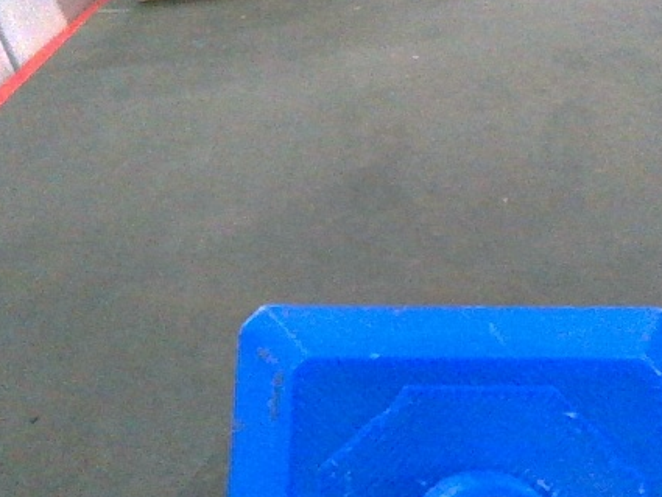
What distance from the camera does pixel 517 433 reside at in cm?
6.1

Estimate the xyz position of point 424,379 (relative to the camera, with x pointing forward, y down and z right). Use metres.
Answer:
(0.062, 0.013, 0.009)

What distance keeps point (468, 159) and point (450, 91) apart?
0.186 meters

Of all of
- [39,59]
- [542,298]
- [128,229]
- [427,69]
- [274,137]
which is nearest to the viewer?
[542,298]

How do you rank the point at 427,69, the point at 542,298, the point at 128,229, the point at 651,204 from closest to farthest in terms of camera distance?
1. the point at 542,298
2. the point at 651,204
3. the point at 128,229
4. the point at 427,69

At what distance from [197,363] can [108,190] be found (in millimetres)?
318

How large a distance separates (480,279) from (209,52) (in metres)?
0.742

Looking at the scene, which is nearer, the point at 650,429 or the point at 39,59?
the point at 650,429

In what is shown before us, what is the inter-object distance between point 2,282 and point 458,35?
0.722m

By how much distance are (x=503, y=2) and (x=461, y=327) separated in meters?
1.137

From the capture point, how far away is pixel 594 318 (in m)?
0.065

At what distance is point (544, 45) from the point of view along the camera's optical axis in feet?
2.903

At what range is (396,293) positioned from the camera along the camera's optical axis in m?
0.482

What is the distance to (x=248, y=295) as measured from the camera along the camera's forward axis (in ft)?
1.669

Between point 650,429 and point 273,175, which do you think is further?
point 273,175

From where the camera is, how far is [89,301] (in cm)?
53.4

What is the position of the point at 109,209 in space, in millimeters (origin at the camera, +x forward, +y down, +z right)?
(663, -40, -224)

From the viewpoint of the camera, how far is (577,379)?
61mm

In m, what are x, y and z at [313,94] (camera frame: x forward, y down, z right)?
(0.843, -0.205, -0.021)

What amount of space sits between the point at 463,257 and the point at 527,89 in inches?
14.18

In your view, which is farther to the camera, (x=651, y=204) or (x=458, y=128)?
(x=458, y=128)

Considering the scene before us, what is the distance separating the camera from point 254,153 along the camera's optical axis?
722 millimetres

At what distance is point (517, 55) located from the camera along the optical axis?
0.869m
